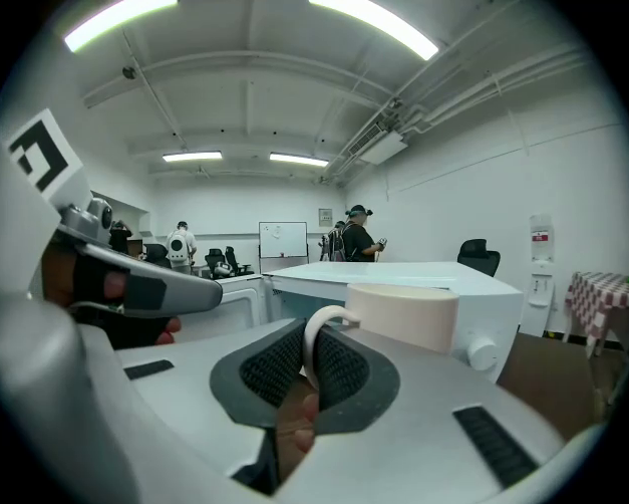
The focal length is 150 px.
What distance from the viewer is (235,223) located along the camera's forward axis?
364.1 centimetres

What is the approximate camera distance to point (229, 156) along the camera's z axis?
2947 millimetres

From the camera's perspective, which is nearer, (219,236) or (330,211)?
(219,236)

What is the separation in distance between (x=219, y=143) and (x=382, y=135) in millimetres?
3093

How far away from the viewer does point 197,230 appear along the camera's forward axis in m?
3.32

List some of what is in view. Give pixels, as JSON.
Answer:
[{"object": "cup", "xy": [404, 315]}]

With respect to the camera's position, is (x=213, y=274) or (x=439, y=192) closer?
(x=439, y=192)

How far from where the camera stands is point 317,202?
432.7cm

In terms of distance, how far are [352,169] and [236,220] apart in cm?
346.1

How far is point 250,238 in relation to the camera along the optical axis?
3833 mm

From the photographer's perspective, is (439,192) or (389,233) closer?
(439,192)

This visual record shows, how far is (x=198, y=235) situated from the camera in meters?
3.35

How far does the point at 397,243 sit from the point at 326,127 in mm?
2670

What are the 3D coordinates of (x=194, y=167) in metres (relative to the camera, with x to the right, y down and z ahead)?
(-2.976, -2.087, 2.857)

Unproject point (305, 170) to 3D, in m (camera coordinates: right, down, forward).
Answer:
(-0.240, -2.189, 3.757)

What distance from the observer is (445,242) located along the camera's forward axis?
191.7 cm

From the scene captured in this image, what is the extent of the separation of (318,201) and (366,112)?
2.62m

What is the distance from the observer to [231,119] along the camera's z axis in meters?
2.03
